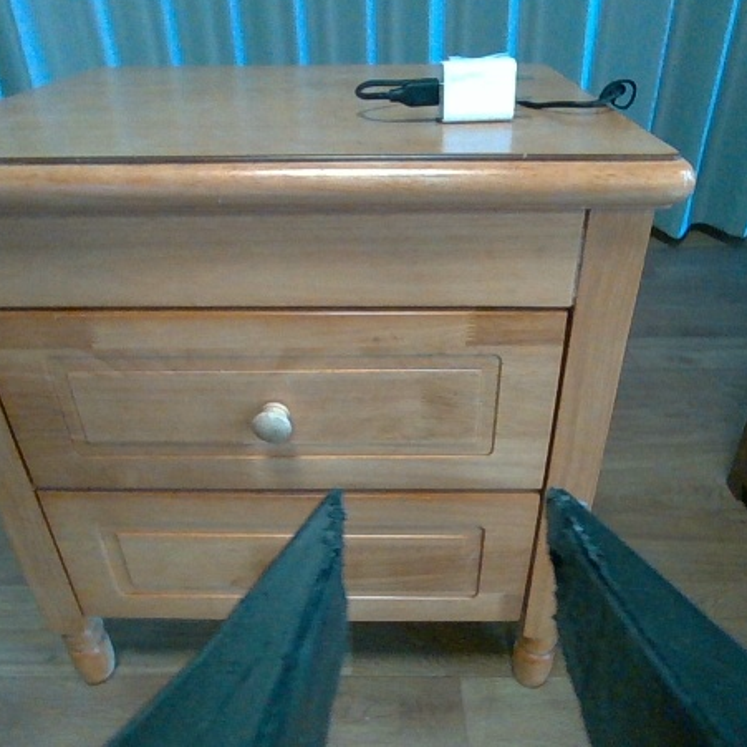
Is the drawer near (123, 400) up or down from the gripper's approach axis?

down

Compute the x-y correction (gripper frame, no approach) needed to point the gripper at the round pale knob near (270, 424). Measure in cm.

left by 8.1 centimetres, down by 18.3 centimetres

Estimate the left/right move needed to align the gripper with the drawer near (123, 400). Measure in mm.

left by 182 millimetres

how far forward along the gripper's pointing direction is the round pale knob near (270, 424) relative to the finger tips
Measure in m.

approximately 0.274 metres

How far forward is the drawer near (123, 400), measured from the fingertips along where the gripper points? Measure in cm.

approximately 29.2 centimetres

